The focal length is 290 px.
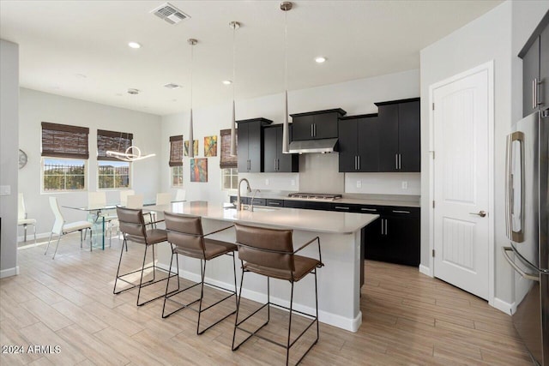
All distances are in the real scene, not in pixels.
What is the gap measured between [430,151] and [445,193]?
23.3 inches

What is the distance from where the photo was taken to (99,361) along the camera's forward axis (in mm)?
2068

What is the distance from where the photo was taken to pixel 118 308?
289cm

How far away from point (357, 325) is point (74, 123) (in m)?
6.99

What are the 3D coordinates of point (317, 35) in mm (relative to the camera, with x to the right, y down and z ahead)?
(532, -1813, 3514)

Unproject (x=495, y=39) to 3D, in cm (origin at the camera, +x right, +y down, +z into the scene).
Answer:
(227, -148, 294)

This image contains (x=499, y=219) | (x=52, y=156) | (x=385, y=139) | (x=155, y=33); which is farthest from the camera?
(x=52, y=156)

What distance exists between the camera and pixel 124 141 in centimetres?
738

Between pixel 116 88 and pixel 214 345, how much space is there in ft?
17.5

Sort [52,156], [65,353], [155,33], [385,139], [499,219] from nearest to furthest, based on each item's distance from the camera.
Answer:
[65,353] < [499,219] < [155,33] < [385,139] < [52,156]

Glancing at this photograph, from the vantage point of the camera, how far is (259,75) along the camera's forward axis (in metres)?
4.97

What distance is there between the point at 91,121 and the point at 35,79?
5.33ft

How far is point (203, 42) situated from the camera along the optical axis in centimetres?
369

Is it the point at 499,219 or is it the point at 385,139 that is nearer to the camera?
the point at 499,219

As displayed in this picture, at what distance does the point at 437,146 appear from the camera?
3656mm

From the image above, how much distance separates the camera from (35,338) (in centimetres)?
235

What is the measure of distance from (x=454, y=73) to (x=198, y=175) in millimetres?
5886

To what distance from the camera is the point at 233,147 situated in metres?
3.16

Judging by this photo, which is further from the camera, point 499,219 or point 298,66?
point 298,66

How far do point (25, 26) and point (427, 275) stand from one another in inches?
228

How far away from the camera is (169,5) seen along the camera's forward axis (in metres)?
2.88

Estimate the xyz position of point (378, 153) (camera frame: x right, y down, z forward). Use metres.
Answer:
(1.65, -0.48, 4.54)

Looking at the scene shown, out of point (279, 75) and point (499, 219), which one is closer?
point (499, 219)
